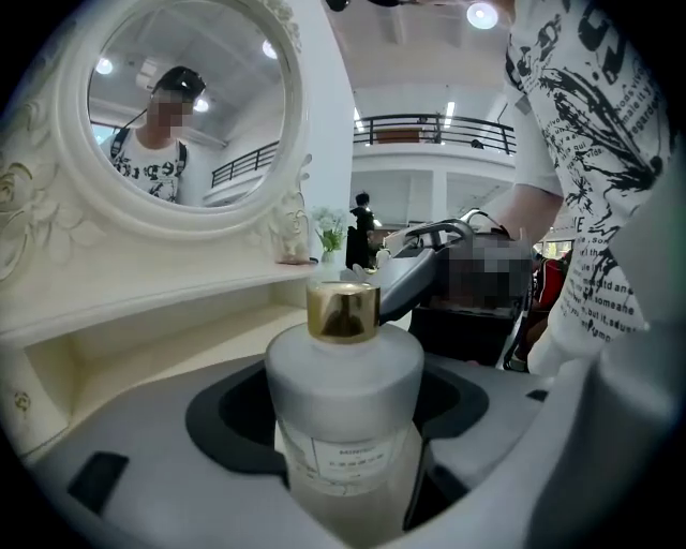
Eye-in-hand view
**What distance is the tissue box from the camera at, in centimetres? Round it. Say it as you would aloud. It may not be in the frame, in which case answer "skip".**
skip

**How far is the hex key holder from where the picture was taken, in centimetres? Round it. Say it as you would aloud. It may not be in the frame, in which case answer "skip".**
skip

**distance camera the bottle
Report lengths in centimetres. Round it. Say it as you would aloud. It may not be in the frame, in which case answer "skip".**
Six centimetres

